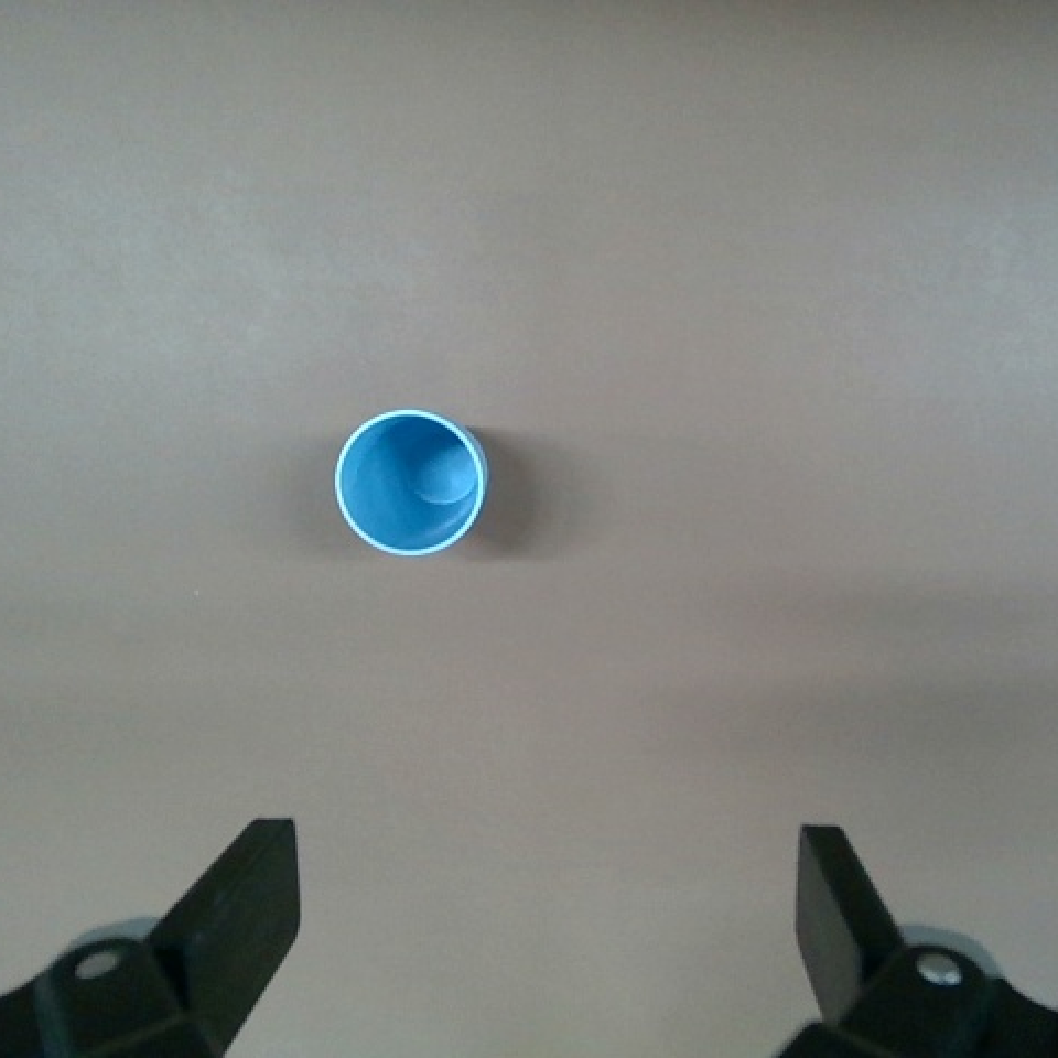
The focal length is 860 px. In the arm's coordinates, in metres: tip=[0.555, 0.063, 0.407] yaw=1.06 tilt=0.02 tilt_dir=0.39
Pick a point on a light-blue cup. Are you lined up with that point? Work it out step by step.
Light-blue cup: at (413, 472)
Spot straight below the gripper: (577, 541)
Offset right in the image ≈ -0.107 m
Offset up in the image ≈ 0.048 m
Image right, in the arm's axes = (cos(yaw), sin(yaw)) = (cos(1.06), sin(1.06)) = (0.489, 0.872)
Image up, in the arm's axes = (-sin(yaw), cos(yaw)) = (-0.872, 0.489)
Move = offset right × image right + offset up × image up = -0.107 × (0.489, 0.872) + 0.048 × (-0.872, 0.489) = (-0.094, -0.070) m
Target = tip + move = (0.555, 0.063) + (-0.094, -0.070) = (0.461, -0.007) m
Distance to move = √((-0.094)² + (-0.070)²) = 0.117 m
Lined up (within 0.02 m)? 0.117 ≥ 0.02, so no
